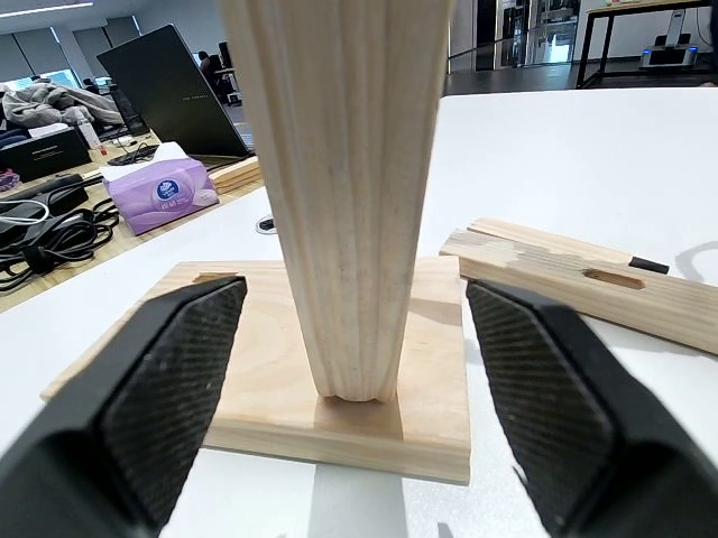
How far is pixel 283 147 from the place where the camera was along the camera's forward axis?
0.07 m

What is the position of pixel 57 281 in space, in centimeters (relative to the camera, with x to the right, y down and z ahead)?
(-35.2, 0.6, 39.9)

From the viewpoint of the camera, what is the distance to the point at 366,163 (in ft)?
0.25

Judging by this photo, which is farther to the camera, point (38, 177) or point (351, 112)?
point (38, 177)

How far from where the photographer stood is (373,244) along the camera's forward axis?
90mm

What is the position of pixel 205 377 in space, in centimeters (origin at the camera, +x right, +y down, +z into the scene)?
(-3.4, 2.3, 7.7)

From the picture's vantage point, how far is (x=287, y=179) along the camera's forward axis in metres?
0.08

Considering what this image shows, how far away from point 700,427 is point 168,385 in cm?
21.7

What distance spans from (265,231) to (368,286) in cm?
33.7

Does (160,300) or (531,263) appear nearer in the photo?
(160,300)

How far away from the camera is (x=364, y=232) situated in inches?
3.43

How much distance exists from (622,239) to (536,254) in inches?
3.69

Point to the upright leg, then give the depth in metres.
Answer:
(342, 168), 0.076 metres

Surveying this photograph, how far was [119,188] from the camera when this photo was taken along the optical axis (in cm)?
44.3

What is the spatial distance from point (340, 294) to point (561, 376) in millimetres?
61

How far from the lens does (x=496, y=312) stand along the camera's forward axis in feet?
0.27

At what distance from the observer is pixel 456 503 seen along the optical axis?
5.60 inches

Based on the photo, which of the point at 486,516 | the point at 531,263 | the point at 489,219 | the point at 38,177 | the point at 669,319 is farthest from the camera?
the point at 38,177
